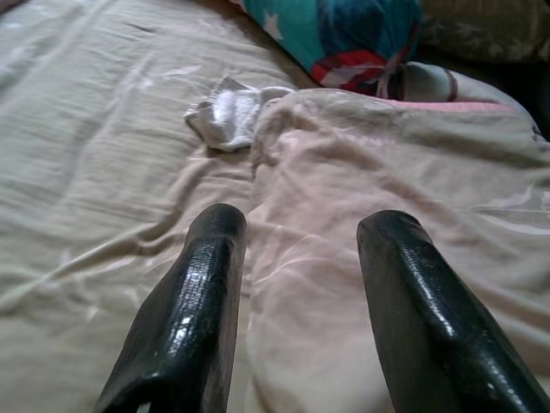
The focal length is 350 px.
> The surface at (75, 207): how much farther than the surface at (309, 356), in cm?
Around 16.1 cm
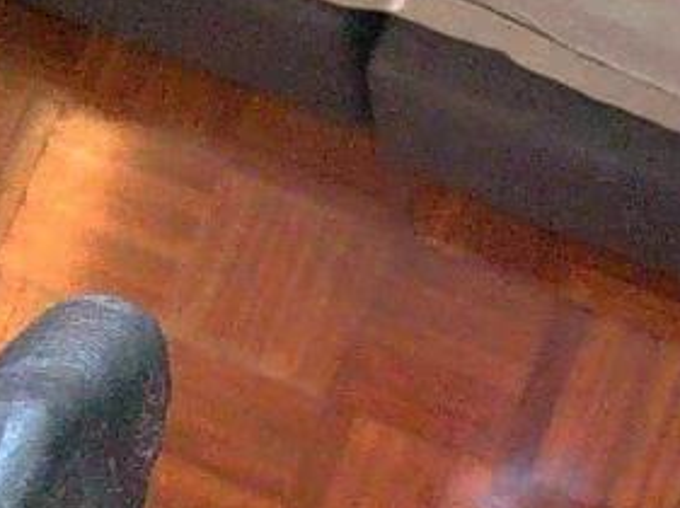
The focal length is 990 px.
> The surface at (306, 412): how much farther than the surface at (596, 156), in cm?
Around 23.9 cm
